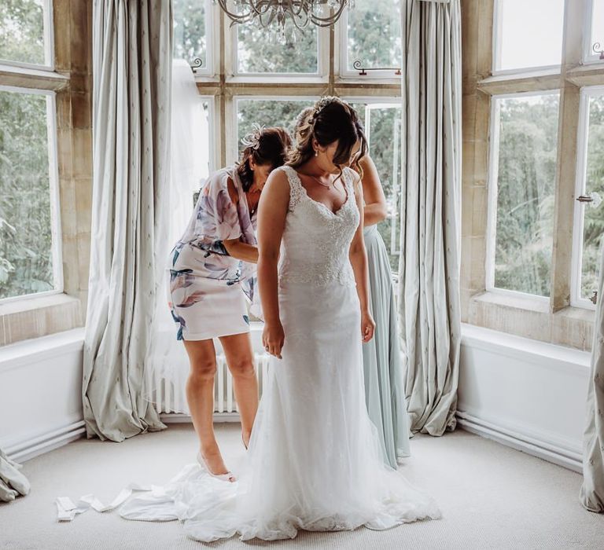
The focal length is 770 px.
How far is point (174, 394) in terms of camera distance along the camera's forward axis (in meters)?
4.20

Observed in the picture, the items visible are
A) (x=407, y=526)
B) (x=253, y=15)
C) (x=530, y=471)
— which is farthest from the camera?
(x=530, y=471)

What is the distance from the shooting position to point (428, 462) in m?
3.78

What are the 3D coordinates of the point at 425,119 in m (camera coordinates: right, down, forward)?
(0.67, -0.84, 4.15)

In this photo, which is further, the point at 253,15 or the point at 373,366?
the point at 373,366

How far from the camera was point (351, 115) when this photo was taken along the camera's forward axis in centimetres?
284

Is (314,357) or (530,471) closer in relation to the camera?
(314,357)

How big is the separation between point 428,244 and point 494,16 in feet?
4.29

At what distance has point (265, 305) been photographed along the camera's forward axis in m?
2.89

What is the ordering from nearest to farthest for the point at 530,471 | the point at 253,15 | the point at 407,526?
1. the point at 253,15
2. the point at 407,526
3. the point at 530,471

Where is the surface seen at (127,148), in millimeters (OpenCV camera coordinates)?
(-913, -663, 3992)

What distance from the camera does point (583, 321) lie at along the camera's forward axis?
12.6 feet

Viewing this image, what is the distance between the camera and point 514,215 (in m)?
4.29

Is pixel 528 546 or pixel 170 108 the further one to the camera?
pixel 170 108

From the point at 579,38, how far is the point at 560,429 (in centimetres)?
193

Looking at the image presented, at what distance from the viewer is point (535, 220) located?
4.18 metres

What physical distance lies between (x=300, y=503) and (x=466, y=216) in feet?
6.80

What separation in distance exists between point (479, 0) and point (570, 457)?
8.07 feet

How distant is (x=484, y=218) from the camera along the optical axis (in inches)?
173

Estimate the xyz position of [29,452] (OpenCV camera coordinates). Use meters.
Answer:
(-1.36, 0.89, 3.81)

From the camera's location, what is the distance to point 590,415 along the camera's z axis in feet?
10.7

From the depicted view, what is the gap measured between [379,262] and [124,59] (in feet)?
5.62

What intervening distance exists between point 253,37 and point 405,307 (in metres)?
1.79
